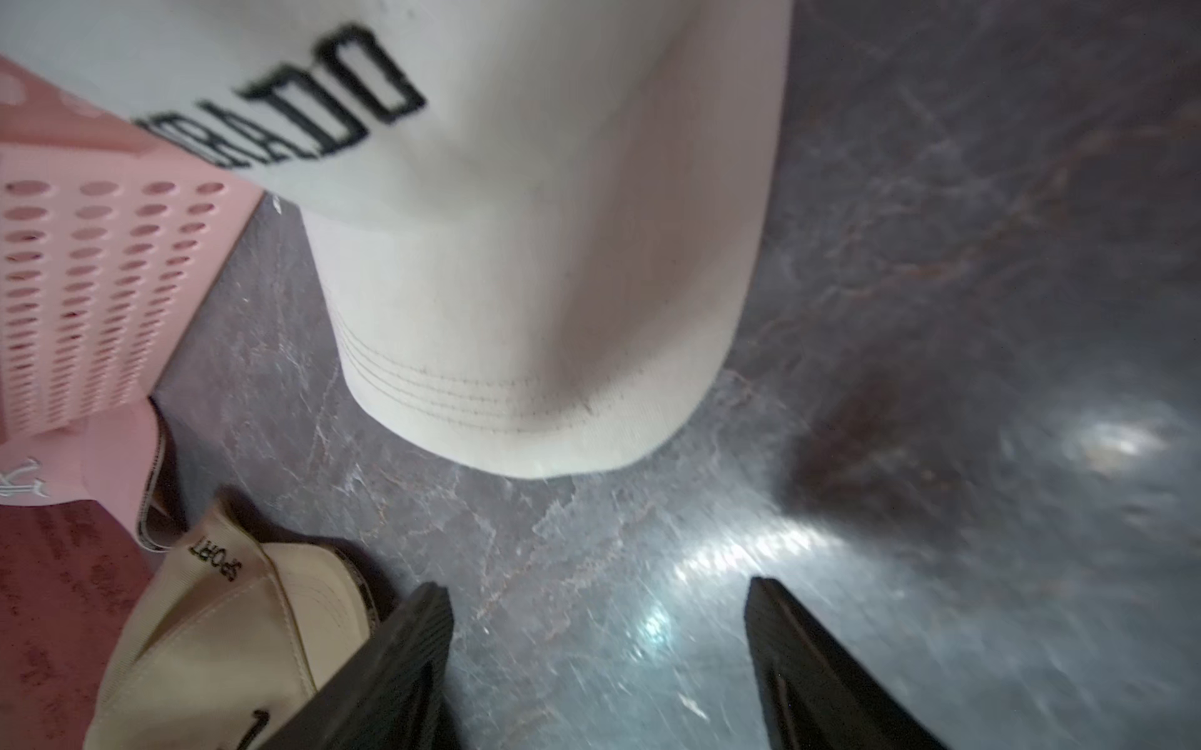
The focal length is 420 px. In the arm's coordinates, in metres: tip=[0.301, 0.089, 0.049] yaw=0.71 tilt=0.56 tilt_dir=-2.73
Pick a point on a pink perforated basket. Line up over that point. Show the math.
Pink perforated basket: at (122, 220)
Going straight down, the gripper lands at: (663, 510)
Gap right in the picture ≈ -0.202 m
Gap up in the picture ≈ 0.078 m
Picture right, in the arm's axes = (cos(yaw), sin(yaw)) = (cos(0.71), sin(0.71)) = (0.758, 0.652)
Picture up, in the arm's axes = (-sin(yaw), cos(yaw)) = (-0.652, 0.758)
Move = gap right × picture right + gap up × picture up = -0.202 × (0.758, 0.652) + 0.078 × (-0.652, 0.758) = (-0.204, -0.073) m
New position = tip + move = (0.301, 0.089) + (-0.204, -0.073) = (0.097, 0.016) m
Distance to move = √((-0.204)² + (-0.073)²) = 0.217 m
Lined up to begin with (within 0.02 m)? 0.217 ≥ 0.02, so no
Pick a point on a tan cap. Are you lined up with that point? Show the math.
Tan cap: at (252, 618)
Going straight down, the gripper lands at: (663, 510)
Gap right in the picture ≈ -0.237 m
Gap up in the picture ≈ -0.133 m
Picture right, in the arm's axes = (cos(yaw), sin(yaw)) = (cos(0.71), sin(0.71)) = (0.758, 0.652)
Picture up, in the arm's axes = (-sin(yaw), cos(yaw)) = (-0.652, 0.758)
Move = gap right × picture right + gap up × picture up = -0.237 × (0.758, 0.652) + (-0.133) × (-0.652, 0.758) = (-0.093, -0.255) m
New position = tip + move = (0.301, 0.089) + (-0.093, -0.255) = (0.208, -0.166) m
Distance to move = √((-0.093)² + (-0.255)²) = 0.271 m
Lined up (within 0.02 m)? 0.271 ≥ 0.02, so no
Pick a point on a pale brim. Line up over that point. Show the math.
Pale brim: at (535, 324)
Going straight down, the gripper lands at: (663, 510)
Gap right in the picture ≈ -0.037 m
Gap up in the picture ≈ 0.052 m
Picture right, in the arm's axes = (cos(yaw), sin(yaw)) = (cos(0.71), sin(0.71)) = (0.758, 0.652)
Picture up, in the arm's axes = (-sin(yaw), cos(yaw)) = (-0.652, 0.758)
Move = gap right × picture right + gap up × picture up = -0.037 × (0.758, 0.652) + 0.052 × (-0.652, 0.758) = (-0.062, 0.015) m
New position = tip + move = (0.301, 0.089) + (-0.062, 0.015) = (0.239, 0.104) m
Distance to move = √((-0.062)² + 0.015²) = 0.064 m
Lined up to begin with (within 0.02 m)? 0.064 ≥ 0.02, so no
